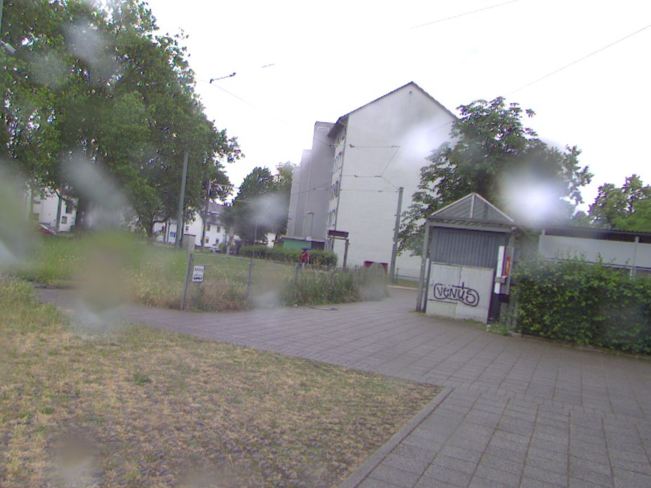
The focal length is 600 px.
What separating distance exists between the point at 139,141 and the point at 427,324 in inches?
950

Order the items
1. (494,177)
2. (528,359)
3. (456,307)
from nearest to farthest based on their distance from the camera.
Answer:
(528,359)
(456,307)
(494,177)

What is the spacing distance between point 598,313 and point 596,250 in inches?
67.6

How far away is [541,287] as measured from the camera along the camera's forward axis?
13.1 meters

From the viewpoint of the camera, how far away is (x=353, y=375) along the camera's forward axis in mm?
7440

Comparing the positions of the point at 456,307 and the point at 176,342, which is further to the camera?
the point at 456,307

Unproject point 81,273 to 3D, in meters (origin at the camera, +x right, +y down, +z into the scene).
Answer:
(-6.61, 0.76, 15.38)

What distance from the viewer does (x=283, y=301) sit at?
1538cm

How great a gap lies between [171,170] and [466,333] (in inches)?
1416

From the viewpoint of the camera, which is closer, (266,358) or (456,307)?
(266,358)

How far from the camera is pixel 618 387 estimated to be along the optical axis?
8862 millimetres

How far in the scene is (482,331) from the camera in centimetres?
1403

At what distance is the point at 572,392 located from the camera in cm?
815

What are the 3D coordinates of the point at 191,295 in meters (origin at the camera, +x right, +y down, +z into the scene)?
(-2.74, 1.00, 11.81)

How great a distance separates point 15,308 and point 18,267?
694 centimetres

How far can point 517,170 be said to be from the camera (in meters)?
41.0

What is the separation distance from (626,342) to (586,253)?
7.06 ft

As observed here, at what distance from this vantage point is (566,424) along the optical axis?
6.42m

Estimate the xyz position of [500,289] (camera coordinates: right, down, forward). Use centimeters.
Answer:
(378, 98, 1399)

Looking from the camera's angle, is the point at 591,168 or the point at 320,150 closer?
the point at 320,150

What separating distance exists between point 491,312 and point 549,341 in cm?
325

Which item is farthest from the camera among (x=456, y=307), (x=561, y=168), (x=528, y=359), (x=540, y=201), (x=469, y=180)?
(x=561, y=168)

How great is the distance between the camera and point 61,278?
14.6 metres
